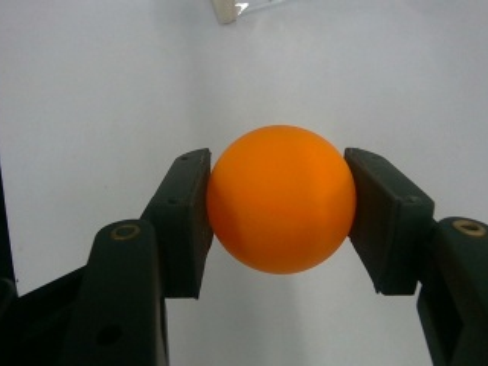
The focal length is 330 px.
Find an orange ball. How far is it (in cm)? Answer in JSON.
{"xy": [279, 186], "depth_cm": 8.9}
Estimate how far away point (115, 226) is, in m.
0.08
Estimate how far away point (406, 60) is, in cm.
20.3
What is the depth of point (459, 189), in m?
0.19
